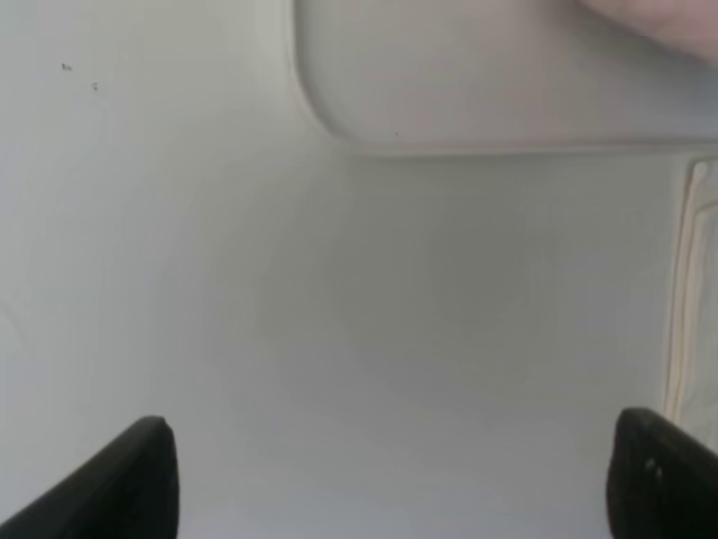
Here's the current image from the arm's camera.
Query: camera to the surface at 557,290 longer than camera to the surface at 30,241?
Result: yes
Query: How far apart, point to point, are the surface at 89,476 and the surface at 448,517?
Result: 8.5 inches
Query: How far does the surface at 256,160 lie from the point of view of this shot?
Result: 8.4 inches
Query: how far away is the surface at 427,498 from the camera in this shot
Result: 10.7 inches
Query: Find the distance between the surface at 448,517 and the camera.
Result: 10.9 inches
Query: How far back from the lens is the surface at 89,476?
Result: 3.4 inches
